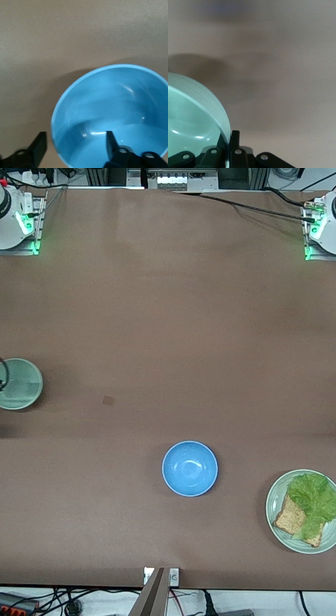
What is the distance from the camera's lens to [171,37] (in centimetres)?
17.2

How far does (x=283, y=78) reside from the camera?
213mm

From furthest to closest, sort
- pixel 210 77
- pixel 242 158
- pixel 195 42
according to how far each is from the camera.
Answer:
pixel 210 77
pixel 195 42
pixel 242 158

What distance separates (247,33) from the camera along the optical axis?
0.18 metres

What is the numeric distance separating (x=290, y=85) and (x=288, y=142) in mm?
124

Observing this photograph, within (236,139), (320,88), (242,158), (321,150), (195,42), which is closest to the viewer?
(242,158)

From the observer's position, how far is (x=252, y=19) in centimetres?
16.9

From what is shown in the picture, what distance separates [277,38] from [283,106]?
0.11 metres

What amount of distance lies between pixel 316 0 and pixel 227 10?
3.65 inches

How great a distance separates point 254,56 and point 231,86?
5.1 cm

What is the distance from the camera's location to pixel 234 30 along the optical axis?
17.4 cm

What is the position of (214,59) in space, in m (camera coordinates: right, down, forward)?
(-0.046, -0.030, 0.190)

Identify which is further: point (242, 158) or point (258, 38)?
point (258, 38)

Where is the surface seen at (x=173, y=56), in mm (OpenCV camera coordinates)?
(-95, -34, 184)

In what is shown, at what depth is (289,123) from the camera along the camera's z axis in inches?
10.31

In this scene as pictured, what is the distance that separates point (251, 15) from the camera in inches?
6.59

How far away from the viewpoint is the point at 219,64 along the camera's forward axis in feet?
0.64

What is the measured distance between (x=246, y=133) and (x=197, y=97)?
6.67 inches

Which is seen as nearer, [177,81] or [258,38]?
[177,81]

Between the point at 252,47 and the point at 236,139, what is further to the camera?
the point at 252,47

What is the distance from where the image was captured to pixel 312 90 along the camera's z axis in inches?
8.97

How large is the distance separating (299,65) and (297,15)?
6.3 cm

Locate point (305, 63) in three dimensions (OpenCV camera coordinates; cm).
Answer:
(6.7, -2.6, 20.4)
